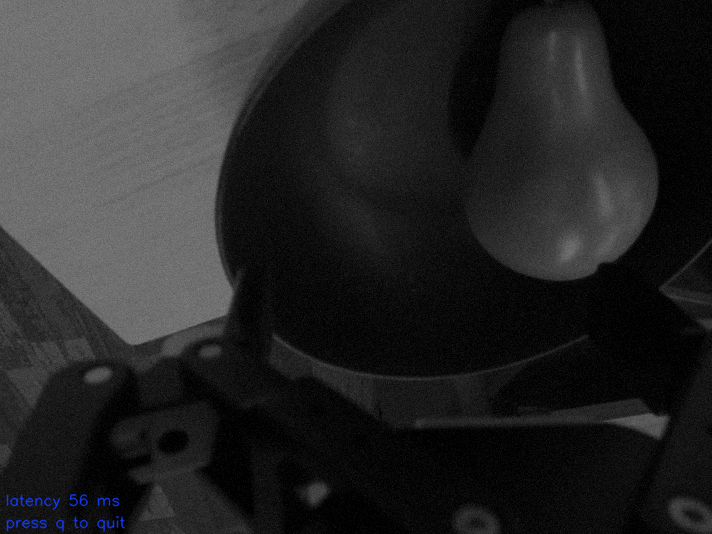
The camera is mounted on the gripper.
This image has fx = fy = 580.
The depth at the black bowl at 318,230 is 22 cm.
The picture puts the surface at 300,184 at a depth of 21 cm.
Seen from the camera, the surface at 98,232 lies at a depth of 24 cm.
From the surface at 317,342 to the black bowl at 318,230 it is 4 cm.
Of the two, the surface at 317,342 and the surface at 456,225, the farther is the surface at 456,225.
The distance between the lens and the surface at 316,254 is 22 cm.
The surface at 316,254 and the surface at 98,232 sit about 10 cm from each other.
